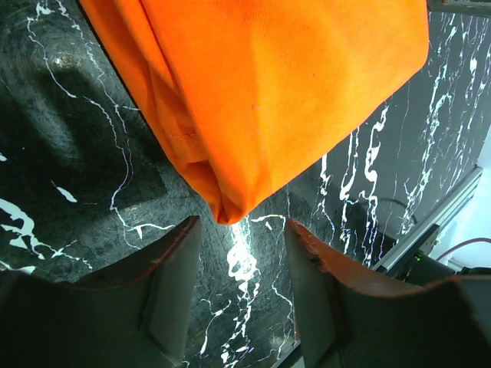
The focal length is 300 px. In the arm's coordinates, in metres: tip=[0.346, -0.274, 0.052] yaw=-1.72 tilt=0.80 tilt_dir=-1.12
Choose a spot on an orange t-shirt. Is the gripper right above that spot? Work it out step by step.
Orange t-shirt: pixel (246, 88)
Where the gripper would land: (232, 218)
Gap right in the picture ~ 0.002 m
Gap up in the picture ~ 0.065 m
Picture right, in the arm's axes = (cos(yaw), sin(yaw)) = (cos(-1.72), sin(-1.72)) = (-0.149, -0.989)
Picture up, in the arm's axes = (-sin(yaw), cos(yaw)) = (0.989, -0.149)
Move = gap right * picture right + gap up * picture up = 0.002 * (-0.149, -0.989) + 0.065 * (0.989, -0.149) = (0.064, -0.012) m
Goal = tip + move = (0.346, -0.274) + (0.064, -0.012) = (0.410, -0.286) m
Length of the move = sqrt(0.064**2 + (-0.012)**2) = 0.065 m
Lined up (within 0.02 m)? 0.065 >= 0.02, so no
